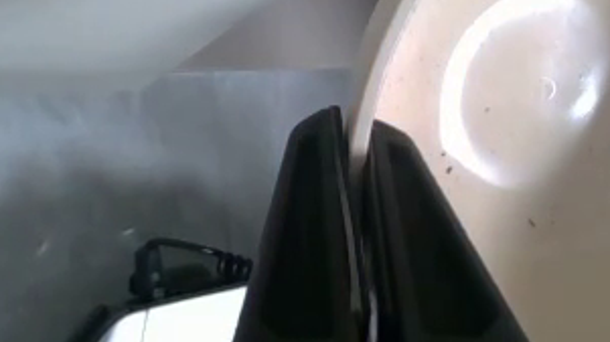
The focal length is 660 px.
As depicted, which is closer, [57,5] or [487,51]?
[487,51]

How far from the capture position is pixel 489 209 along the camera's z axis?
0.17 m

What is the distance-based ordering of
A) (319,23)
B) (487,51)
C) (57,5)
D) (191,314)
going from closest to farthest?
(487,51), (57,5), (191,314), (319,23)

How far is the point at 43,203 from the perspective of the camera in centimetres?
73.5

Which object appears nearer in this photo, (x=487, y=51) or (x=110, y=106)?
(x=487, y=51)

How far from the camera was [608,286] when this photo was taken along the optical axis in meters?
0.17

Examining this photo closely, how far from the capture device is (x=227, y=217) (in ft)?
2.75

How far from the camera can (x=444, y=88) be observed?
0.16 meters

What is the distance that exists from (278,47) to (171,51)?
269mm

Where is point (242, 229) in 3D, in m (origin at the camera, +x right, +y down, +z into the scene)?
(-0.081, 0.075, 0.848)

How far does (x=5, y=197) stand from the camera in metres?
0.72

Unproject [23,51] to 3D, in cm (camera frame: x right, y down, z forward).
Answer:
(-18.8, -8.0, 43.8)

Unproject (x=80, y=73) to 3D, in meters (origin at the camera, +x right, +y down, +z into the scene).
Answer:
(-0.188, -0.081, 0.551)

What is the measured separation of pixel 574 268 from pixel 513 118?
4.4 centimetres

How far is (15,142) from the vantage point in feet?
2.35

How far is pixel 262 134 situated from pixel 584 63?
69.1cm

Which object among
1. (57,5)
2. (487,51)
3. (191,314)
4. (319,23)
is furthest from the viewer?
(319,23)

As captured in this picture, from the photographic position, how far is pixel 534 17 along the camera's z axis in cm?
16.4

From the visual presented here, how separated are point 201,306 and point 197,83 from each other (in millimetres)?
325

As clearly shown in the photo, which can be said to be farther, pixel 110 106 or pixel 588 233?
pixel 110 106

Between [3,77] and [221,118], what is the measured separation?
1.130 ft

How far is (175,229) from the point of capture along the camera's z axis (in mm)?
809

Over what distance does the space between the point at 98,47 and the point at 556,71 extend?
36.1 cm
